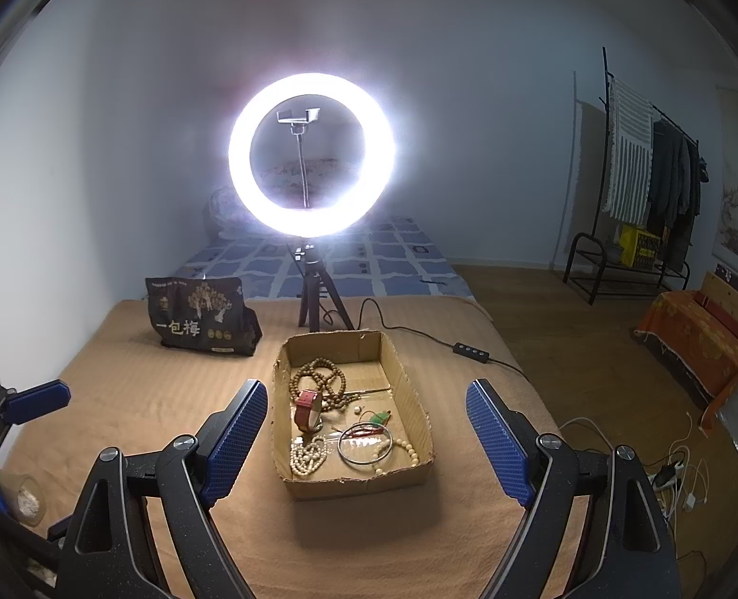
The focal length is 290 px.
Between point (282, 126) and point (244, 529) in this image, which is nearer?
point (244, 529)

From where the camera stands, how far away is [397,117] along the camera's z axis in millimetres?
1429

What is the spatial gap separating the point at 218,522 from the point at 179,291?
40.7 cm

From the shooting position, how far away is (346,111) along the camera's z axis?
1.173 ft

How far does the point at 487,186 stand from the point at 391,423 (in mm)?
1693

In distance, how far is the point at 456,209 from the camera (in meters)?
1.708

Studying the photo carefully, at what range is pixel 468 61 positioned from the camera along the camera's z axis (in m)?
1.241

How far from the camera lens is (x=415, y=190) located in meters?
1.645

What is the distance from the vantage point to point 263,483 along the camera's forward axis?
287 millimetres

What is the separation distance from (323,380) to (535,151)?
6.319 ft

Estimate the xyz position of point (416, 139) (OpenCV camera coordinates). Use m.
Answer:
(0.278, -0.927, 1.497)

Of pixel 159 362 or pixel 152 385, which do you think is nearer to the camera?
pixel 152 385

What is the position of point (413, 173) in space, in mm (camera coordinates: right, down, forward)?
(263, -743, 1594)

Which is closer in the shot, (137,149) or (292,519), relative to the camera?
(292,519)

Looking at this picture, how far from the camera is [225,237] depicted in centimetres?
118.7

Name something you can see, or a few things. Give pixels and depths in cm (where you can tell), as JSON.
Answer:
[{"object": "shallow brown cardboard box", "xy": [411, 396], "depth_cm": 36.7}, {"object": "tan blanket", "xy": [149, 401], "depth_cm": 37.3}, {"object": "bright ring light", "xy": [312, 154]}, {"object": "red watch", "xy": [307, 410], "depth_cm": 33.9}, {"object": "thin silver bangle", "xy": [364, 446]}]

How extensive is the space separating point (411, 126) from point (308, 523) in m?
1.758

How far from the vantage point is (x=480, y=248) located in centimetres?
184.0
